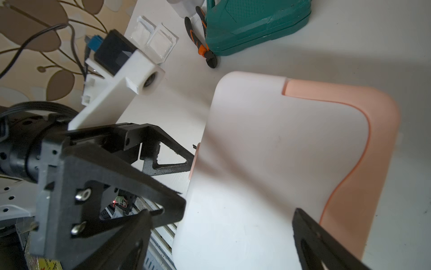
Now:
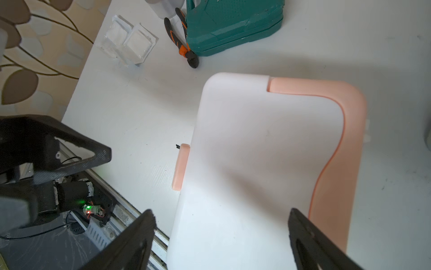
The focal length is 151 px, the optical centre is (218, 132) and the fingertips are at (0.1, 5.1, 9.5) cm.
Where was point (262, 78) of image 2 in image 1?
[278, 80]
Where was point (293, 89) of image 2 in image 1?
[311, 94]
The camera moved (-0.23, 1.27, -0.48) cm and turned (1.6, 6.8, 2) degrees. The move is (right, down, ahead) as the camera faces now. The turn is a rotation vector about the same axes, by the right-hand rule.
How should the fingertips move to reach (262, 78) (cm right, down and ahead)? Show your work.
Same point in image 1: (278, 80)
Lens distortion: small, but non-square pixels can throw off triangulation
Depth ≈ 14.5 cm
Right of the camera ≈ 4.2 cm
Down from the camera ≈ -4.8 cm
Offset = (right, down, depth) - fingertips = (4.2, -4.8, 14.5) - (0.1, 5.1, 9.5) = (4.1, -9.9, 5.0) cm
Is that point where the fingertips would close? no
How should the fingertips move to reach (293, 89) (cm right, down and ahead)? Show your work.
Same point in image 1: (311, 94)
Lens distortion: small
With the camera's turn undone = (311, 94) rotated by (-1.6, -6.8, -2) degrees = (286, 98)
Parallax in y = 98 - 89 = 9 px, too small to triangulate
Depth ≈ 13.3 cm
Right of the camera ≈ 6.6 cm
Down from the camera ≈ -3.5 cm
Offset = (right, down, depth) - fingertips = (6.6, -3.5, 13.3) - (0.1, 5.1, 9.5) = (6.5, -8.6, 3.8) cm
Is that point where the fingertips would close? no
